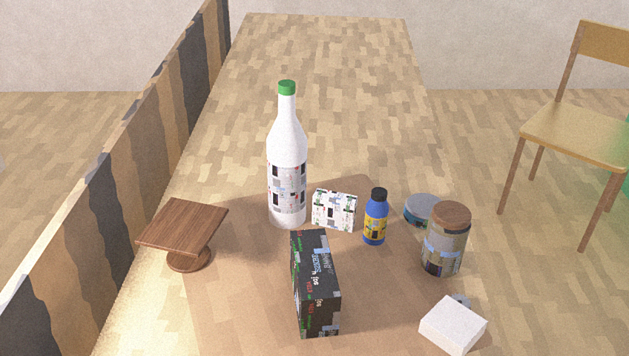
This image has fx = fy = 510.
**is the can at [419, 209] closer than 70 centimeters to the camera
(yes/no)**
no

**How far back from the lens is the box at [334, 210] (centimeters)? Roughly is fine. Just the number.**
100

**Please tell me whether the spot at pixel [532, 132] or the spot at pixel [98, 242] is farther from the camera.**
spot at pixel [532, 132]

